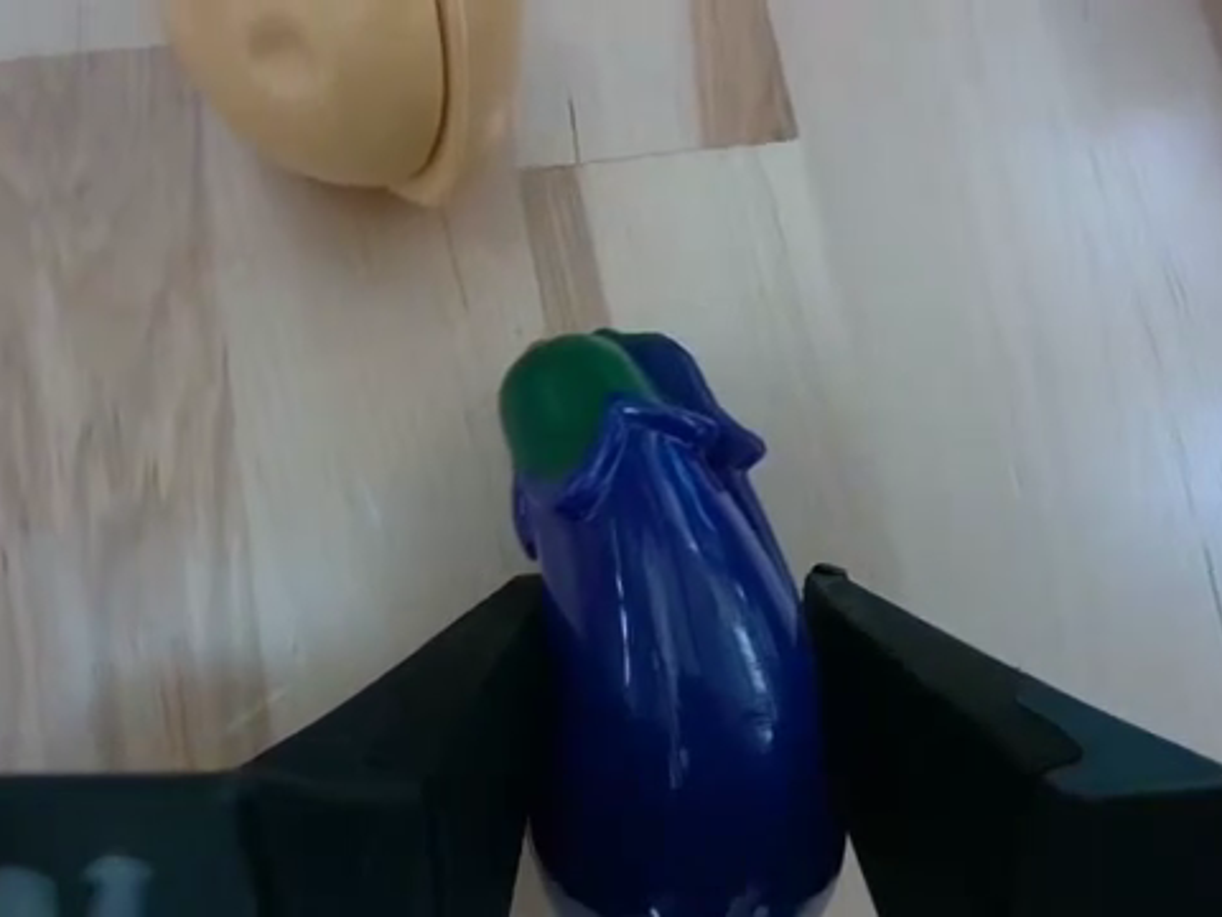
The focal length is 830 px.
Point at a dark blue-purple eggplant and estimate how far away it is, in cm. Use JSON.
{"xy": [665, 648], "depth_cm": 7.9}
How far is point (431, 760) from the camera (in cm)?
6.0
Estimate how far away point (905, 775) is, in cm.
7.7
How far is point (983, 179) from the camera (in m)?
0.12
